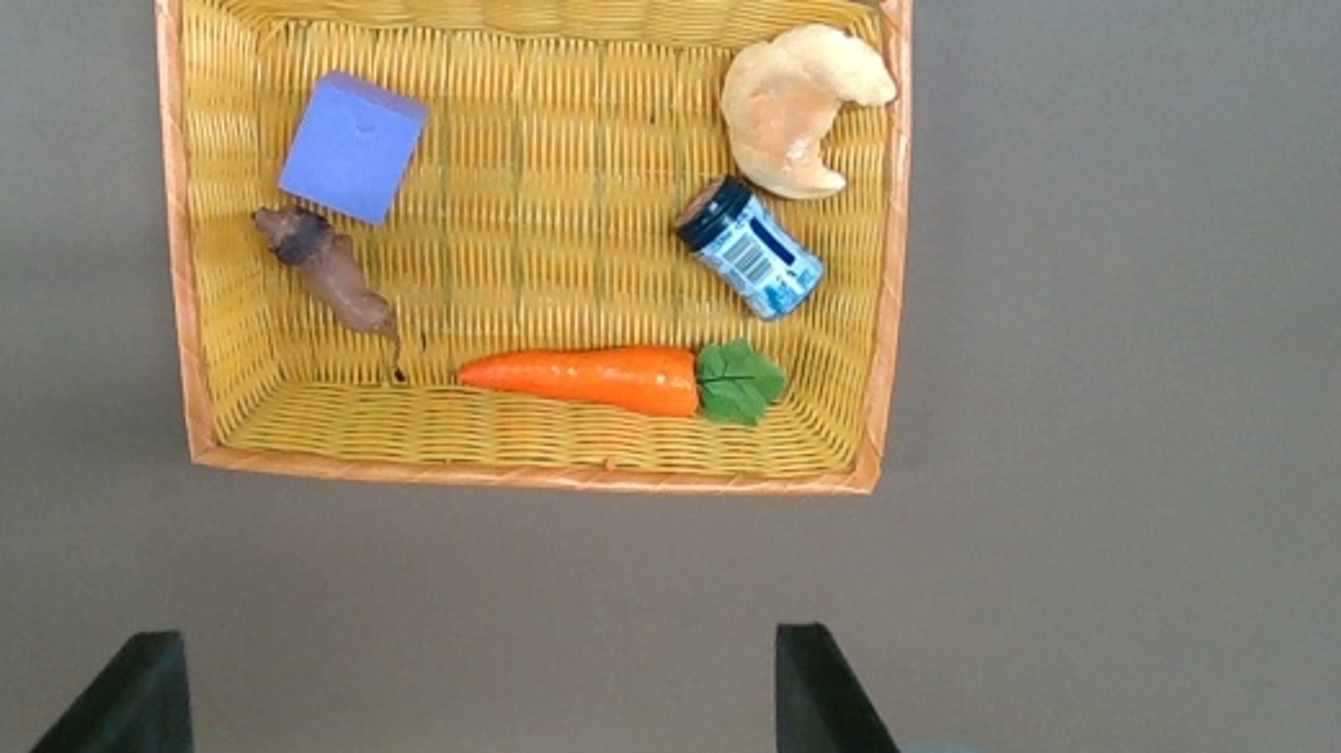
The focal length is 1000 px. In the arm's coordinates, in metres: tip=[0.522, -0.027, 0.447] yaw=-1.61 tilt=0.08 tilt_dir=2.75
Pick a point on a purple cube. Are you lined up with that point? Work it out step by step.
Purple cube: pixel (359, 130)
Spot straight below the gripper: (546, 239)
Offset right in the picture ≈ -0.096 m
Offset up in the picture ≈ 0.067 m
Picture right, in the arm's axes = (cos(yaw), sin(yaw)) = (cos(-1.61), sin(-1.61)) = (-0.039, -0.999)
Picture up, in the arm's axes = (-sin(yaw), cos(yaw)) = (0.999, -0.039)
Move = offset right × picture right + offset up × picture up = -0.096 × (-0.039, -0.999) + 0.067 × (0.999, -0.039) = (0.071, 0.093) m
Goal = tip + move = (0.522, -0.027) + (0.071, 0.093) = (0.593, 0.066) m
Length of the move = √(0.071² + 0.093²) = 0.117 m
Lined up (within 0.02 m)? 0.117 ≥ 0.02, so no
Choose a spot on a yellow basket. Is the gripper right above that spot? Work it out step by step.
Yellow basket: pixel (566, 78)
Spot straight below the gripper: (546, 239)
Offset right in the picture ≈ 0.012 m
Offset up in the picture ≈ 0.094 m
Picture right, in the arm's axes = (cos(yaw), sin(yaw)) = (cos(-1.61), sin(-1.61)) = (-0.039, -0.999)
Picture up, in the arm's axes = (-sin(yaw), cos(yaw)) = (0.999, -0.039)
Move = offset right × picture right + offset up × picture up = 0.012 × (-0.039, -0.999) + 0.094 × (0.999, -0.039) = (0.093, -0.016) m
Goal = tip + move = (0.522, -0.027) + (0.093, -0.016) = (0.615, -0.043) m
Length of the move = √(0.093² + (-0.016)²) = 0.094 m
Lined up (within 0.02 m)? 0.094 ≥ 0.02, so no
